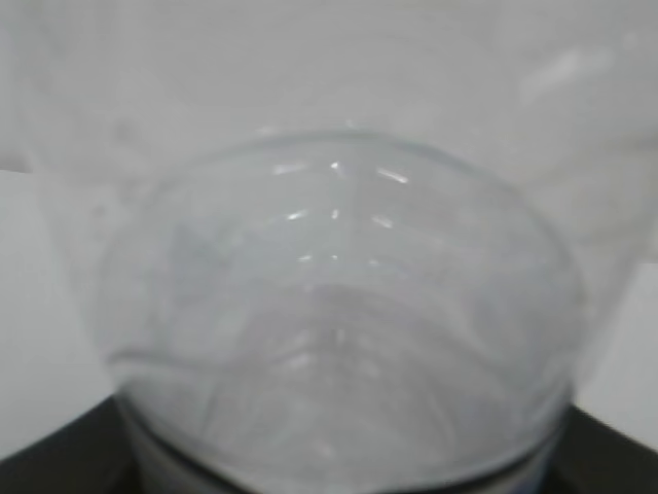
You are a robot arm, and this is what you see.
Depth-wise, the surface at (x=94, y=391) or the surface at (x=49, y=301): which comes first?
the surface at (x=94, y=391)
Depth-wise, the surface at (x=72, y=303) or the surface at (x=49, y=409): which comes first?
the surface at (x=49, y=409)
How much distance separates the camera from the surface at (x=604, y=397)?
26 cm
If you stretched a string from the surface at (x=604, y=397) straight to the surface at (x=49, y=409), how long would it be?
27 cm
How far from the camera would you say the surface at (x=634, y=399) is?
26 cm
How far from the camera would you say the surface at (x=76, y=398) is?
24 cm
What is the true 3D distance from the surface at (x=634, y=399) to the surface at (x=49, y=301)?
32 cm
